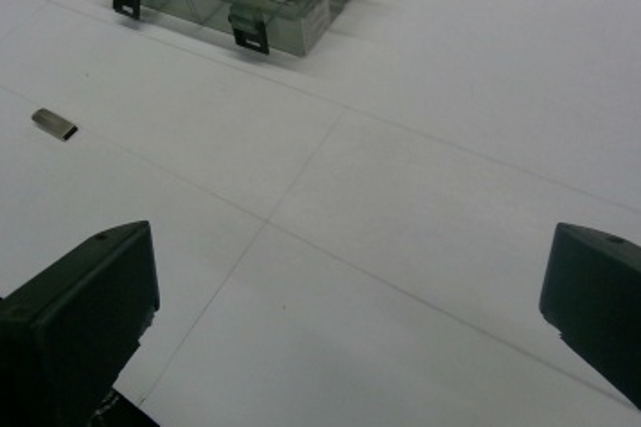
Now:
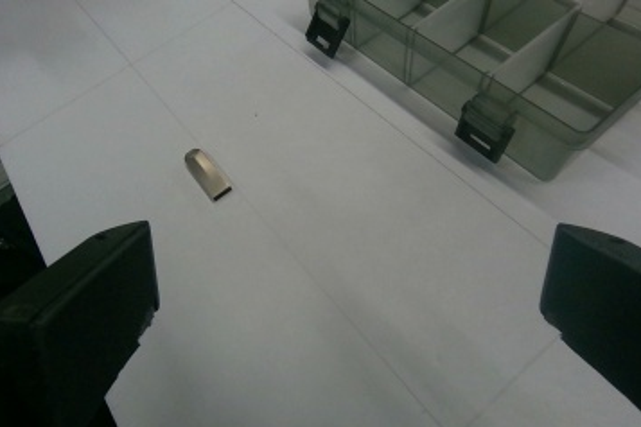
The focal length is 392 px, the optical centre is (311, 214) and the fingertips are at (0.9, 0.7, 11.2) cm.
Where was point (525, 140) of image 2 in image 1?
[274, 29]
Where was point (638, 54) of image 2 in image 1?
out of view
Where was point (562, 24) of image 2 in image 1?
out of view
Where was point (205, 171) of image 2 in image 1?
[51, 122]
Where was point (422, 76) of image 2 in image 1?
[210, 15]
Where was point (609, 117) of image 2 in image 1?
out of view
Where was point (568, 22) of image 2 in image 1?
out of view
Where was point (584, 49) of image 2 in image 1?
out of view
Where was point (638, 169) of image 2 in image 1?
[360, 34]
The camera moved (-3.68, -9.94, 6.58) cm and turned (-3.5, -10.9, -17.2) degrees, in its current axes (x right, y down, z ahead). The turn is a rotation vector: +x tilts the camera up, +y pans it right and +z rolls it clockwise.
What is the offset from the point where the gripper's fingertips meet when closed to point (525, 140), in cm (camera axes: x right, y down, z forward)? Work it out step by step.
In image 1: (274, 29)
Lens distortion: small
With the camera's turn undone = (274, 29) rotated by (3.5, 10.9, 17.2) degrees = (411, 5)
Parallax in y = 5 - 140 = -135 px
Pixels from centre = 5 - 214 = -209 px
Depth = (focal length * move down - pixels from centre * move ahead) / parallax = (392 * (-9.94) - (-209) * 6.58) / (-135) = (-3896.48 - (-1375.22)) / (-135) = -2521.26 / (-135) = 18.7 cm
Right of the camera = (x - centre x) * depth / focal length = (525 - 311) * 18.7 / 392 = 10.2 cm
Down from the camera = (y - centre y) * depth / focal length = (140 - 214) * 18.7 / 392 = -3.5 cm
From the fingertips = (right, down, depth) - fingertips = (10.2, -3.5, 18.7) - (0.9, 0.7, 11.2) = (9.3, -4.2, 7.5) cm
Is that point where the fingertips would close? no
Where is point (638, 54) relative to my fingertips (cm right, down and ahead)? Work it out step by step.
In image 1: out of view, so can't triangulate
Estimated depth ~ 19.2 cm
Right of the camera ~ 16.2 cm
Down from the camera ~ -7.9 cm
From the fingertips = (right, down, depth) - fingertips = (16.2, -7.9, 19.2) - (0.9, 0.7, 11.2) = (15.3, -8.6, 8.0) cm
Is that point where the fingertips would close? no
